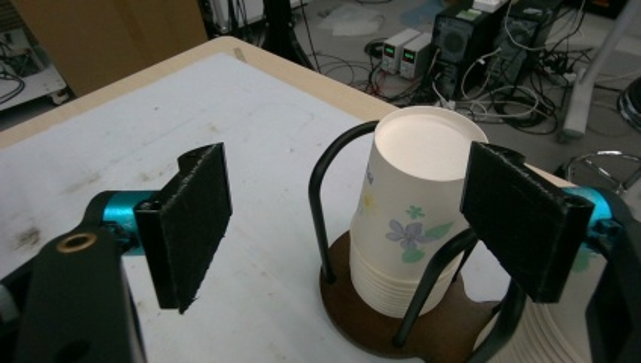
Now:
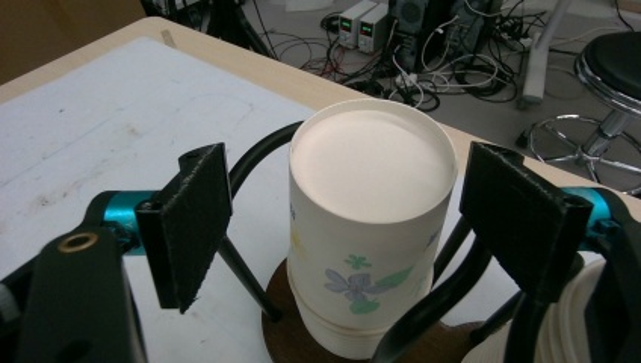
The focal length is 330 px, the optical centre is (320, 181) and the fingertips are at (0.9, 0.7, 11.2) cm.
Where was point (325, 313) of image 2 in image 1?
[380, 265]
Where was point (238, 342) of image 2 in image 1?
[298, 298]
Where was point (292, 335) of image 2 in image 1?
[344, 294]
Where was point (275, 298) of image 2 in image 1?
[331, 265]
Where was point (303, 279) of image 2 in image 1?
[367, 234]
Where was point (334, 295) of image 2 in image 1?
[392, 244]
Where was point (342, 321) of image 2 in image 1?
[392, 271]
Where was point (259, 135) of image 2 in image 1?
[317, 139]
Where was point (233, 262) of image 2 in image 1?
[317, 217]
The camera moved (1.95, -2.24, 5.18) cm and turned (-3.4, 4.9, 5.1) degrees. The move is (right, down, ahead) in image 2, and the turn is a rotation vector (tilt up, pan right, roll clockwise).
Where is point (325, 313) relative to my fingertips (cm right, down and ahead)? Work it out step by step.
Match in image 1: (380, 265)
Lens distortion: small
With the camera's turn undone = (380, 265) rotated by (3.4, -4.9, -5.1) degrees = (357, 239)
Parallax in y = 239 − 313 = -74 px
Pixels from centre = 239 − 181 = 58 px
Depth = (focal length × move down − pixels from centre × move ahead) ÷ parallax = (330 × (-2.24) − 58 × 5.18) ÷ (-74) = (-739.2 − 300.44) ÷ (-74) = -1039.64 ÷ (-74) = 14.0 cm
Right of the camera = (x − centre x) × depth ÷ focal length = (325 − 320) × 14.0 ÷ 330 = 0.2 cm
Down from the camera = (y − centre y) × depth ÷ focal length = (313 − 181) × 14.0 ÷ 330 = 5.6 cm
From the fingertips = (right, down, depth) − fingertips = (0.2, 5.6, 14.0) − (0.9, 0.7, 11.2) = (-0.7, 4.9, 2.8) cm
Is that point where the fingertips would close? no
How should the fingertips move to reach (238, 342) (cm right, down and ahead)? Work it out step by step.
Match in image 1: (298, 298)
Lens distortion: small
With the camera's turn undone = (298, 298) rotated by (3.4, -4.9, -5.1) degrees = (280, 280)
Parallax in y = 280 − 342 = -62 px
Pixels from centre = 280 − 181 = 99 px
Depth = (focal length × move down − pixels from centre × move ahead) ÷ parallax = (330 × (-2.24) − 99 × 5.18) ÷ (-62) = (-739.2 − 512.82) ÷ (-62) = -1252.02 ÷ (-62) = 20.2 cm
Right of the camera ≈ -5.1 cm
Down from the camera ≈ 10.0 cm
From the fingertips = (right, down, depth) − fingertips = (-5.1, 10.0, 20.2) − (0.9, 0.7, 11.2) = (-6.0, 9.3, 9.0) cm
Is that point where the fingertips would close? no
